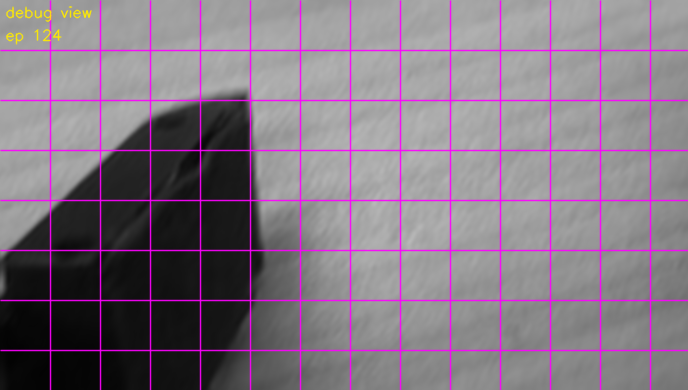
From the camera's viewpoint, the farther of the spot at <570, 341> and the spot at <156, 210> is the spot at <570, 341>.
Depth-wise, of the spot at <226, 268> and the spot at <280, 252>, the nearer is the spot at <226, 268>.
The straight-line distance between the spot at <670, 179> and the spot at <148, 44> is 8 cm.
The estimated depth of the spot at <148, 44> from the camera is 12 cm.
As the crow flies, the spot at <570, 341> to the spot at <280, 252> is 4 cm.
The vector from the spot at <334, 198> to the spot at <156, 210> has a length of 4 cm.
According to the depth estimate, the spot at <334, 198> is 11 cm from the camera.
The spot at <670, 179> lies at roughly 11 cm from the camera.
